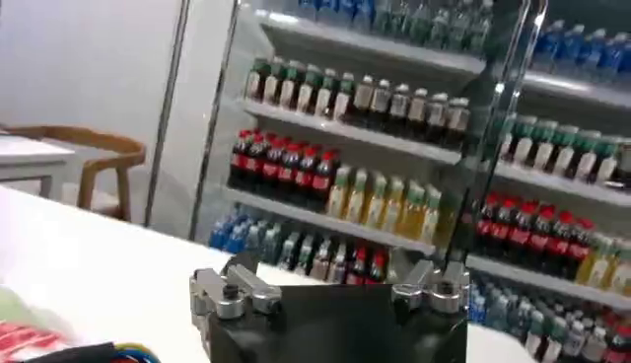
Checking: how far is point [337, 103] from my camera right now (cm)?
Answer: About 126cm.
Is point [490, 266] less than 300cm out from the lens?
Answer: Yes.
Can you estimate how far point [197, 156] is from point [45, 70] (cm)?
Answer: About 113cm.
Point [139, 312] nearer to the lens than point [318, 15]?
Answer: Yes.
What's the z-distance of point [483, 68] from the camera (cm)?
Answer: About 119cm.
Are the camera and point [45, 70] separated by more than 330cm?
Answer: No.
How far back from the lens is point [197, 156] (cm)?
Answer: About 195cm.
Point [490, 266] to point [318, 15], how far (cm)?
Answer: About 115cm.
